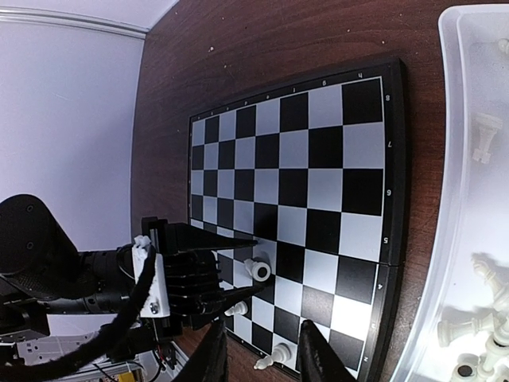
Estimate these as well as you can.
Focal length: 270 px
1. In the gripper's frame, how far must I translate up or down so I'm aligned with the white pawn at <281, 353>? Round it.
down: 14 cm
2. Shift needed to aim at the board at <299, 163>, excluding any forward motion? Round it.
right: 3 cm / up: 2 cm
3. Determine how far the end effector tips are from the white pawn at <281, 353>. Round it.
about 17 cm
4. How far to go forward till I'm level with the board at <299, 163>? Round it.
about 15 cm
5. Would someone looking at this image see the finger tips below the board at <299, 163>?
yes
